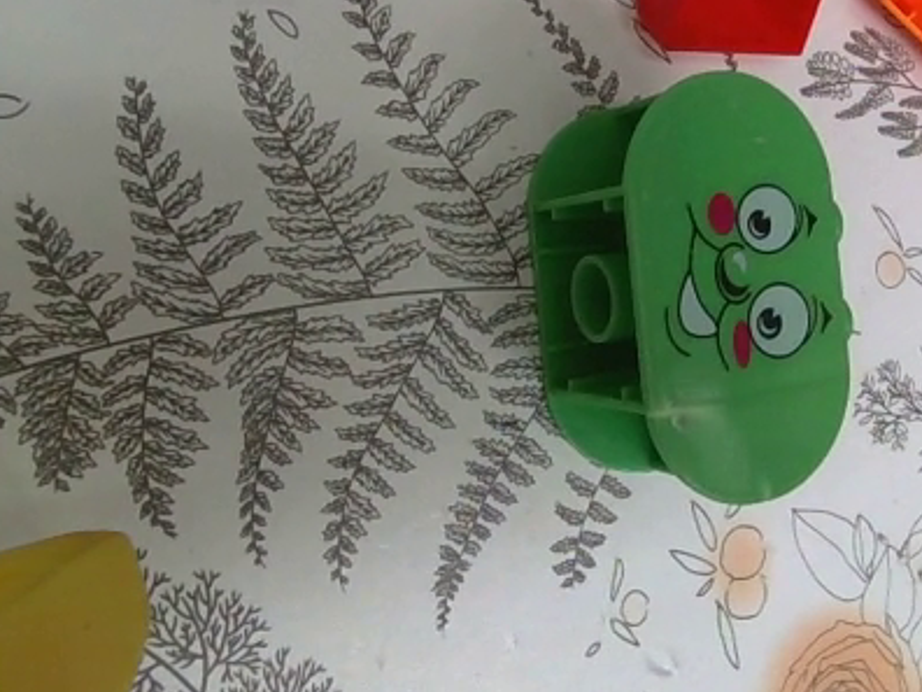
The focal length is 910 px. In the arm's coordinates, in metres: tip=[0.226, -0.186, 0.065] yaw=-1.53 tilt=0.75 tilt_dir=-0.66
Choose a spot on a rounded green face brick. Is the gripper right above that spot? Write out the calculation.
Rounded green face brick: at (722, 394)
Where the gripper would land: (414, 489)
Offset right in the picture ≈ 0.034 m
Offset up in the picture ≈ 0.015 m
Picture right, in the arm's axes = (cos(yaw), sin(yaw)) = (cos(-1.53), sin(-1.53)) = (0.041, -0.999)
Picture up, in the arm's axes = (-sin(yaw), cos(yaw)) = (0.999, 0.041)
Move = offset right · picture right + offset up · picture up = 0.034 · (0.041, -0.999) + 0.015 · (0.999, 0.041) = (0.016, -0.033) m
Target = tip + move = (0.226, -0.186) + (0.016, -0.033) = (0.242, -0.219) m
Length of the move = √(0.016² + (-0.033)²) = 0.037 m
Lined up (within 0.02 m)? 0.037 ≥ 0.02, so no
